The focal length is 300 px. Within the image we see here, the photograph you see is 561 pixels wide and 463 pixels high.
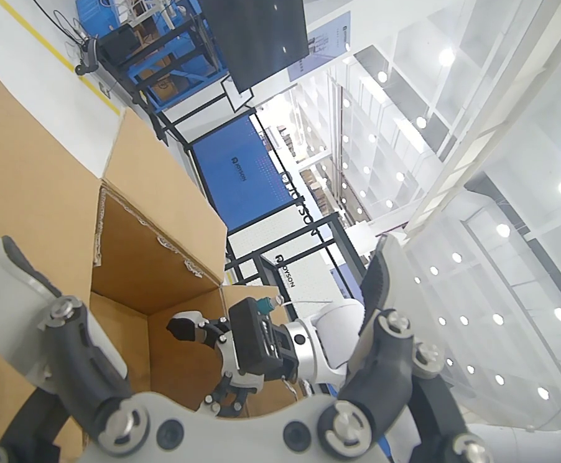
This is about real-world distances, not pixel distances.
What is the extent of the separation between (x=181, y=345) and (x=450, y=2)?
4.923 metres

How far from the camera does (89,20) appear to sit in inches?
90.07

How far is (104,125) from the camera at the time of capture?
1.961 metres

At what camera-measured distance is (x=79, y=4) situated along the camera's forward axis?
94.54 inches

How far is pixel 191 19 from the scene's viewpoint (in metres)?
2.254

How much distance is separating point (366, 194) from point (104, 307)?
7.357m

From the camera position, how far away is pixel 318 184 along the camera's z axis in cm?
696.7

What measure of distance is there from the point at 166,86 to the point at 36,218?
10.997 ft

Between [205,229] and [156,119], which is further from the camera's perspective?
[156,119]

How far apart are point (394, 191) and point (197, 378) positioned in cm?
750.3

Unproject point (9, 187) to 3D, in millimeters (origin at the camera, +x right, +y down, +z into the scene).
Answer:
(-168, -28, 158)

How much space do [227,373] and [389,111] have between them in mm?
7099

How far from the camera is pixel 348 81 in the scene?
649.3cm

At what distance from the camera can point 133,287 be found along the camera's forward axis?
17.38 inches

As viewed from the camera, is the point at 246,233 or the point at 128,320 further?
the point at 246,233

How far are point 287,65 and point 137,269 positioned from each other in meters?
3.108

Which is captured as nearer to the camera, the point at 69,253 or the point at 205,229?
the point at 69,253

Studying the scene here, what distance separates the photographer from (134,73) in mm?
2546

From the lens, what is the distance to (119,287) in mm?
429

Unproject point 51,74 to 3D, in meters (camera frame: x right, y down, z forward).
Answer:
(-1.392, -0.967, 1.574)

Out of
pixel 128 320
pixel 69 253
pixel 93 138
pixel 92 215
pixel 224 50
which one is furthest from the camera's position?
pixel 224 50

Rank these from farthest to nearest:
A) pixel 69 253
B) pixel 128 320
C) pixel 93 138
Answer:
pixel 93 138
pixel 128 320
pixel 69 253

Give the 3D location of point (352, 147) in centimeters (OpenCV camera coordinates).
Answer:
(161.8, -189.6, 692.6)
